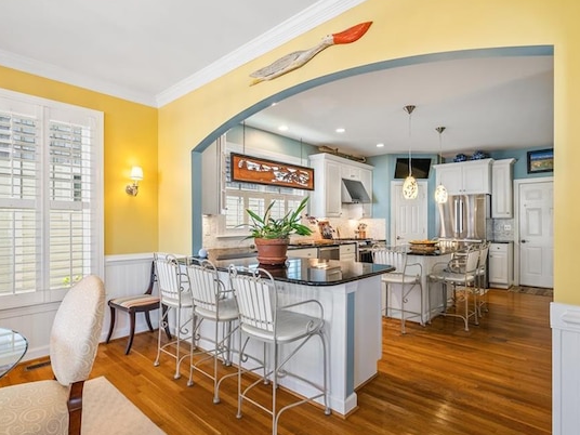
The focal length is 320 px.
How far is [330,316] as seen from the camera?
228cm

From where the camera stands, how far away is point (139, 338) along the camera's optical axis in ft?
12.1

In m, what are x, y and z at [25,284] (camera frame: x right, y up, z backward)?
(-2.48, -0.62, -3.03)

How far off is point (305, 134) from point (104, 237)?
3.50 m

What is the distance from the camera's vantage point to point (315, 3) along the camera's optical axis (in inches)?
88.4

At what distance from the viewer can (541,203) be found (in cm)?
636

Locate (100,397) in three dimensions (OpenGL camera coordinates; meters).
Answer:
(-1.42, -1.34, -2.40)

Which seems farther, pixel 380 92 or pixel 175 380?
pixel 380 92

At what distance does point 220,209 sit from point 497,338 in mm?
3535

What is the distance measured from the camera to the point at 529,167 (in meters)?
6.48

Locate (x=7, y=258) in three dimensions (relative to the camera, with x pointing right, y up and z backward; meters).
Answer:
(-2.57, -0.37, -2.94)

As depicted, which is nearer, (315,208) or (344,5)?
(344,5)

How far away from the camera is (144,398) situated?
2.40 meters

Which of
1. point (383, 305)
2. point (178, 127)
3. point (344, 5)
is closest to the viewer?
point (344, 5)

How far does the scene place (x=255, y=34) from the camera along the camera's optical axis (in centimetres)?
263

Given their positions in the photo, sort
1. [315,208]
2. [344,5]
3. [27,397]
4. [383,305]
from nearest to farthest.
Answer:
[27,397] → [344,5] → [383,305] → [315,208]

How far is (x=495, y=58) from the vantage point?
3016 mm

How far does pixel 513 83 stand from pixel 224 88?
10.2 ft

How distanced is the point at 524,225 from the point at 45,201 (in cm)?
791

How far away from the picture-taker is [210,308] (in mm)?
2476

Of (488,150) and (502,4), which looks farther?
(488,150)

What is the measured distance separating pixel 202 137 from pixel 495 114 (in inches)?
157

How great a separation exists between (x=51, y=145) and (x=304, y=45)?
2.64m
